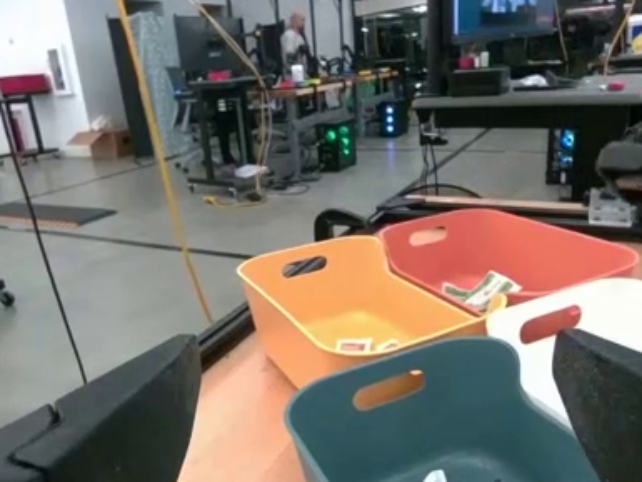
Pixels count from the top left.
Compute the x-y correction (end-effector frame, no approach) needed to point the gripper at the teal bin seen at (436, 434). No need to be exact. right by 60 mm and down by 165 mm
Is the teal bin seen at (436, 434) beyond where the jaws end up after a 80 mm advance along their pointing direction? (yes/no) yes
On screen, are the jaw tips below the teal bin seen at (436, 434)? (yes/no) no
